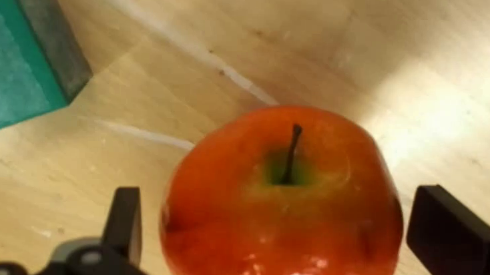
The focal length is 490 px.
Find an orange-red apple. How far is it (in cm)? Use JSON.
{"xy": [282, 226], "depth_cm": 13.2}
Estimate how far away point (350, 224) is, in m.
0.132
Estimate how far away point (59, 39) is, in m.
0.169
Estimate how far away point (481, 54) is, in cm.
16.9
